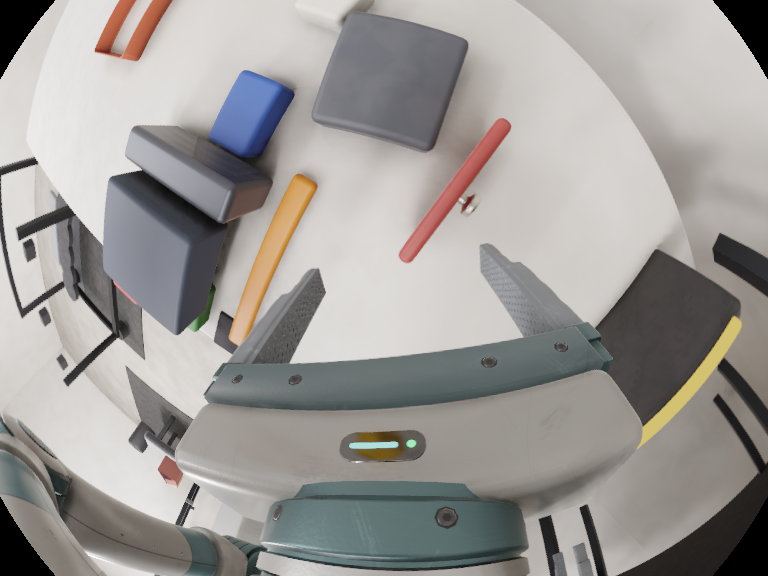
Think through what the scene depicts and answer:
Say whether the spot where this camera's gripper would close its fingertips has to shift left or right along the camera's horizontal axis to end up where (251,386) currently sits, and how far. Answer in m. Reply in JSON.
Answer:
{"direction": "left", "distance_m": 0.056}

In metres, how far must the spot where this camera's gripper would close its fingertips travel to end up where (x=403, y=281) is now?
0.152

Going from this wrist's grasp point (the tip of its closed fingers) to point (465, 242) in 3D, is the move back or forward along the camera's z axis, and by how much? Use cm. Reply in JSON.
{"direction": "forward", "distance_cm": 12.1}

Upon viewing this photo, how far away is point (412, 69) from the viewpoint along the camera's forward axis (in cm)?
20.4

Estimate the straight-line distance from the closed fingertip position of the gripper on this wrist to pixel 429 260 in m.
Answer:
0.145

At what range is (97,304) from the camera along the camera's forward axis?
164.8cm

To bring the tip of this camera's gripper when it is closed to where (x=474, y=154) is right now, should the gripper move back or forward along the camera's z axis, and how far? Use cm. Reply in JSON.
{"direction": "back", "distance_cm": 3.1}

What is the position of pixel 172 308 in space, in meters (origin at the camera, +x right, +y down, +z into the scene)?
(-0.265, 0.026, 0.255)

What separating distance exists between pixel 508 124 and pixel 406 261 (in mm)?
142

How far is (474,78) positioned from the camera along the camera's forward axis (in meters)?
0.234

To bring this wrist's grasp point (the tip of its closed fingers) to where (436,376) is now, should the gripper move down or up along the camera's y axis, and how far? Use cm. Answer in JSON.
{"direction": "down", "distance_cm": 3.9}

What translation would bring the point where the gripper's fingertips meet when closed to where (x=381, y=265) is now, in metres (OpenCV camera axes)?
(-0.016, -0.015, 0.143)

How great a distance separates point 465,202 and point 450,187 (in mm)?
66

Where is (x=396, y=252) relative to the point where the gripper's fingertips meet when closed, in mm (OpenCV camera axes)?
(4, -31, 133)

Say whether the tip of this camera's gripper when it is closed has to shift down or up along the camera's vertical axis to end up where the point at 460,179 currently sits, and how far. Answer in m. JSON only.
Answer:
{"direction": "up", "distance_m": 0.068}

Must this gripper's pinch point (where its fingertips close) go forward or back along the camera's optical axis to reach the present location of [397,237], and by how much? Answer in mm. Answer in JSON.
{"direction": "forward", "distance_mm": 125}

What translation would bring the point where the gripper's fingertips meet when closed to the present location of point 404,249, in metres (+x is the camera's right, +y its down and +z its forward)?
(0.004, -0.017, 0.007)

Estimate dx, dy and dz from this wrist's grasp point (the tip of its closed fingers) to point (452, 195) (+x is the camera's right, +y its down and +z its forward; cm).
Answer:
(4.0, -5.6, -1.7)

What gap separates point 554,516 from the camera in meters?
1.468
